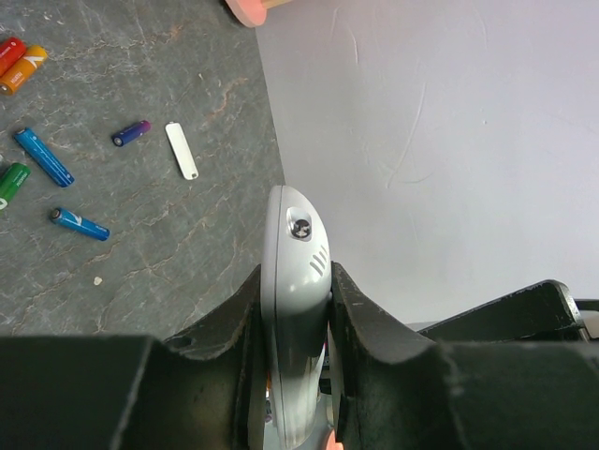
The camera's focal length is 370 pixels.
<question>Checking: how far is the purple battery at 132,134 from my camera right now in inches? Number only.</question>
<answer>12.5</answer>
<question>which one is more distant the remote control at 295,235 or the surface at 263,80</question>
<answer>surface at 263,80</answer>
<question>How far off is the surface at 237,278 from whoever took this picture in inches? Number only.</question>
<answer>19.1</answer>
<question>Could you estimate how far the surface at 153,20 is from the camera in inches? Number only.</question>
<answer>14.8</answer>
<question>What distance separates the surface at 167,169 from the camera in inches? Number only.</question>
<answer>14.6</answer>
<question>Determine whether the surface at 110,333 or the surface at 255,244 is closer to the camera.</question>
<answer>surface at 110,333</answer>
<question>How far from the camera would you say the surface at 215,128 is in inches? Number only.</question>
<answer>18.7</answer>
